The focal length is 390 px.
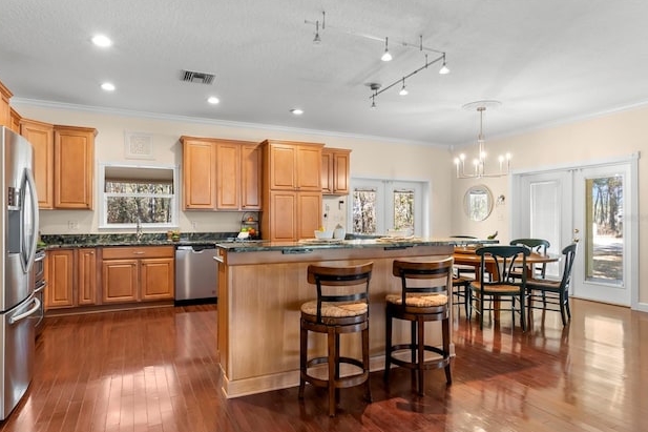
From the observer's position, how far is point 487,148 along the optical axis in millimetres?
7555

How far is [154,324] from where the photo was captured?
4.61m

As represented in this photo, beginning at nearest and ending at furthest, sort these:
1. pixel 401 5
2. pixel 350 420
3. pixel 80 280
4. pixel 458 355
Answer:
1. pixel 350 420
2. pixel 401 5
3. pixel 458 355
4. pixel 80 280

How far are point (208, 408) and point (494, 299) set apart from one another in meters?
3.49

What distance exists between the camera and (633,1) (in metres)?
2.89

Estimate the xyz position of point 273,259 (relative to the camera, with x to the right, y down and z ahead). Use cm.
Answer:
(-37, 32, 286)

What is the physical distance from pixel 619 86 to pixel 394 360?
172 inches

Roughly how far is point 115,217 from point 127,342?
8.04 ft

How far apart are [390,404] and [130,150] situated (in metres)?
5.12

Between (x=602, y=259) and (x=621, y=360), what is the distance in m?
2.89

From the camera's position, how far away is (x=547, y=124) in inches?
252

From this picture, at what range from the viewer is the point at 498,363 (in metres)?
3.36

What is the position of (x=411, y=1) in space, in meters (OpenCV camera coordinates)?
(0.65, -1.59, 2.89)

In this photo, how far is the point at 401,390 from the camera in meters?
2.84

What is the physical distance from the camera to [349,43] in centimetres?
357

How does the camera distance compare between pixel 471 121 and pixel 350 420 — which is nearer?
pixel 350 420

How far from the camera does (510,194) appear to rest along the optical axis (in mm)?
7041

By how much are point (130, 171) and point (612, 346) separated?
6.35 meters

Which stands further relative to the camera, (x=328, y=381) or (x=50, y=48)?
(x=50, y=48)

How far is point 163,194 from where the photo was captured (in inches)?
235

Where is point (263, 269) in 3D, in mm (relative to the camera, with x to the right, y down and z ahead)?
(-447, 392, 2841)

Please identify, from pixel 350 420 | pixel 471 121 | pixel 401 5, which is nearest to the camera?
pixel 350 420

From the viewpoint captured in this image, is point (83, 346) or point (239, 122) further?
point (239, 122)
